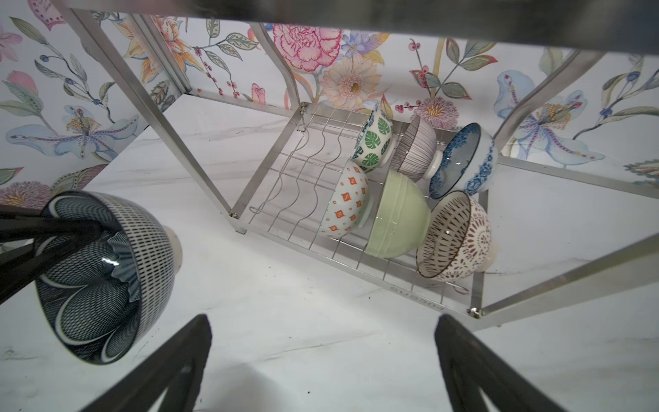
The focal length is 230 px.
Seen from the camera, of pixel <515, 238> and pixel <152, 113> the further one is pixel <515, 238>.
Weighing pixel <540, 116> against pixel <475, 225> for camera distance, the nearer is pixel <475, 225>.
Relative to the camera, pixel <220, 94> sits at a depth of 70.3 cm.
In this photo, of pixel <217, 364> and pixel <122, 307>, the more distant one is pixel <217, 364>.
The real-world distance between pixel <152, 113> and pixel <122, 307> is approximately 16.7 cm.
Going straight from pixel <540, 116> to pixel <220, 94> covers 77.7 cm.
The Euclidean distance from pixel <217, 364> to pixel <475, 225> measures 37.4 cm.
